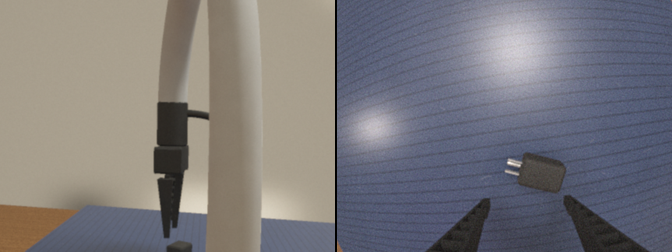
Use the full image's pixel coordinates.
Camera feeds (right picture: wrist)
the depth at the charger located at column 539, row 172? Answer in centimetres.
18.5
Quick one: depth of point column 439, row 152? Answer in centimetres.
22.8
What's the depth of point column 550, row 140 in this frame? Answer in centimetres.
21.7
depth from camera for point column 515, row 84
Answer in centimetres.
21.7
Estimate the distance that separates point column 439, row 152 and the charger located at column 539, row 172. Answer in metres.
0.124
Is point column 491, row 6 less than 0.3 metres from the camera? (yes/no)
yes
